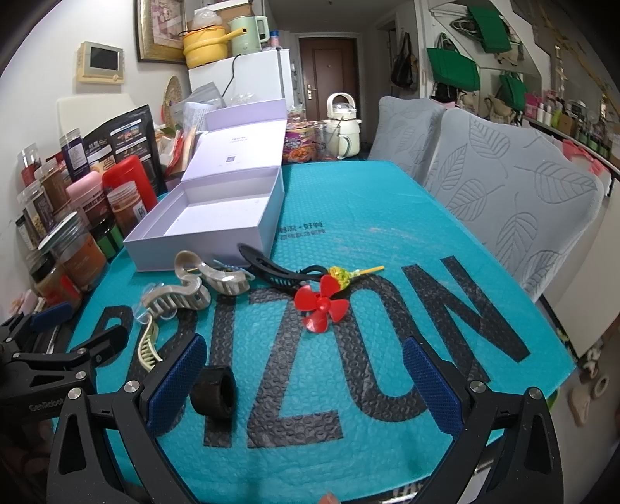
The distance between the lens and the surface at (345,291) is 10.1in.
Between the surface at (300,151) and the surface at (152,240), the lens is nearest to the surface at (152,240).
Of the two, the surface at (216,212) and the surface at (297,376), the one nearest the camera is the surface at (297,376).
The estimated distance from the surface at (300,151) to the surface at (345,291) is 19.5in.
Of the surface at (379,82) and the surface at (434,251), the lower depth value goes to the surface at (434,251).
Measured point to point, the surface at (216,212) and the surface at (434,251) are 14.8in apart.
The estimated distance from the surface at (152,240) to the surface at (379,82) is 140.9in.
